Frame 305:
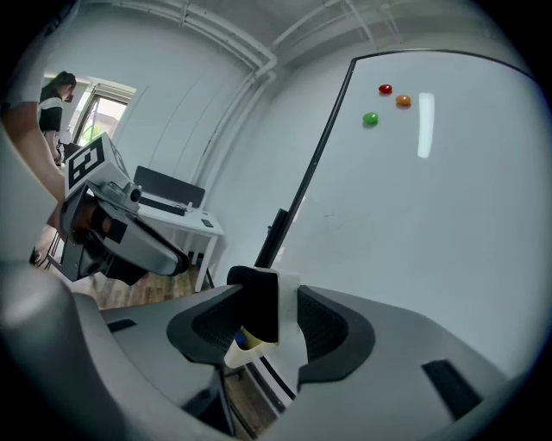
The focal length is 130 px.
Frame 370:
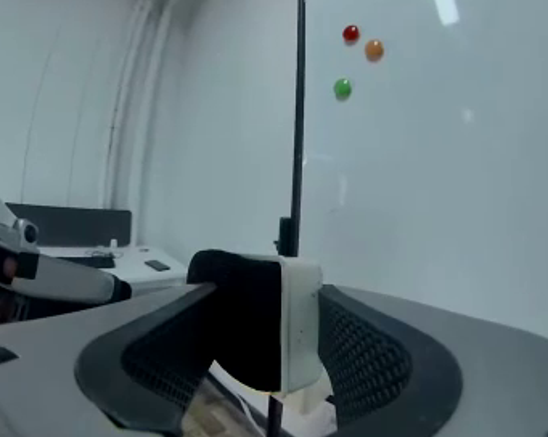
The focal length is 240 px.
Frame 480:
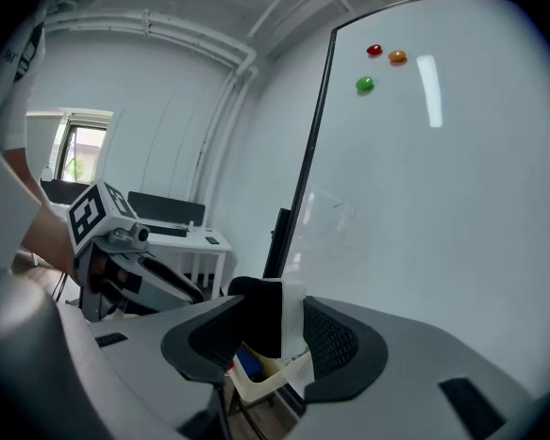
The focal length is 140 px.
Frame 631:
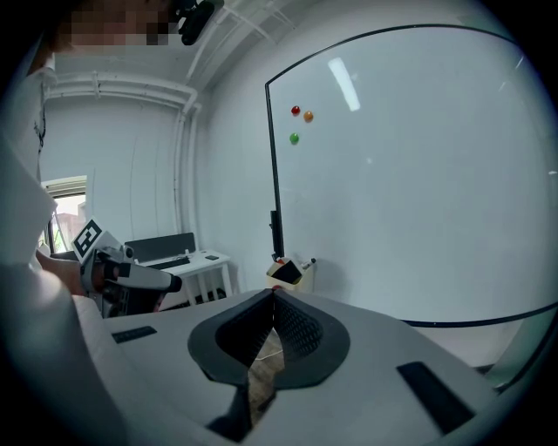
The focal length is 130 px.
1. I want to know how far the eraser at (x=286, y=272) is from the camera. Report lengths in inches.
Roughly 13.6 inches
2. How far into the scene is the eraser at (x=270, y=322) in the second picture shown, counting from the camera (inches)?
Roughly 4.2 inches
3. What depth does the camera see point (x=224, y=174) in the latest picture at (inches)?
Roughly 53.8 inches
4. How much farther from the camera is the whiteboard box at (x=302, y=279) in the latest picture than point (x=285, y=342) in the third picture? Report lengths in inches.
9.6 inches
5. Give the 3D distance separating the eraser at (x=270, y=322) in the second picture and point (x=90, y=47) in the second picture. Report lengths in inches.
Roughly 80.9 inches
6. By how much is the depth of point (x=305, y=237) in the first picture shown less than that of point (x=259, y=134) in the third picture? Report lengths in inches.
43.4 inches
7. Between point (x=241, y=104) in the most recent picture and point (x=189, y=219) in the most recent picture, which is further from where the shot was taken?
Point (x=189, y=219) in the most recent picture
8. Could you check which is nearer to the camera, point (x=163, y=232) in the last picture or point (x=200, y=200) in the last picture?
Point (x=163, y=232) in the last picture
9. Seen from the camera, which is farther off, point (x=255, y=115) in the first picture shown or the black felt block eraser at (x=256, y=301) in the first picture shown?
Point (x=255, y=115) in the first picture shown
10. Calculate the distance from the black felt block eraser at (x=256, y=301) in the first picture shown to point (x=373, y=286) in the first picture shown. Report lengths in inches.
Roughly 5.7 inches
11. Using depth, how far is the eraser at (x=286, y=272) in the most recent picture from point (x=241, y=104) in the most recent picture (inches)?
Roughly 65.7 inches
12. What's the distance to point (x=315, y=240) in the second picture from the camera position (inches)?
Roughly 16.3 inches
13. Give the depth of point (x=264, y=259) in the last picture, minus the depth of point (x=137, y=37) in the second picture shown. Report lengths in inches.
-10.6 inches
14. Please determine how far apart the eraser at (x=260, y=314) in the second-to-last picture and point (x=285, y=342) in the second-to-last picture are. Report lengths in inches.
Roughly 1.2 inches
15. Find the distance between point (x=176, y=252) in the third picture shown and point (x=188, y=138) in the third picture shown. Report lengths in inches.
Roughly 50.6 inches
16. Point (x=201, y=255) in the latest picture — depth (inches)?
Roughly 52.7 inches
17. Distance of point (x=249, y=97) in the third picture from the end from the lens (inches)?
Roughly 42.6 inches
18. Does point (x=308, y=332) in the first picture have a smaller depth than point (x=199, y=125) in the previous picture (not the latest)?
Yes
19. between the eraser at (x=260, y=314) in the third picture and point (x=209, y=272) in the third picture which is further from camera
Point (x=209, y=272) in the third picture
